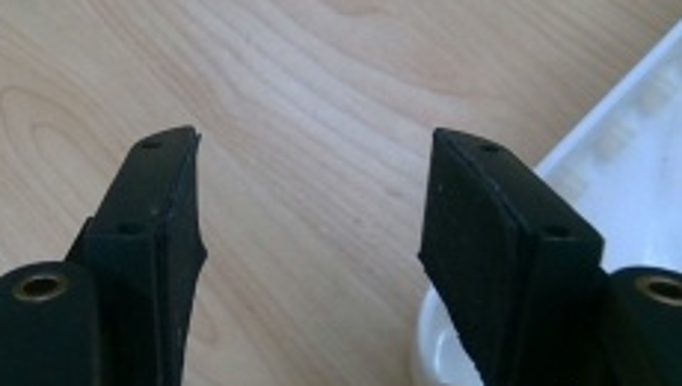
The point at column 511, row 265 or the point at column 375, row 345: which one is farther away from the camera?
point at column 375, row 345
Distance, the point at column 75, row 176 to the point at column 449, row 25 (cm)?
15.1
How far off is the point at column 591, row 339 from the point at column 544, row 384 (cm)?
0.8
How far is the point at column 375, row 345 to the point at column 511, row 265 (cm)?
13.2
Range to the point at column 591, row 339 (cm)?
8.0
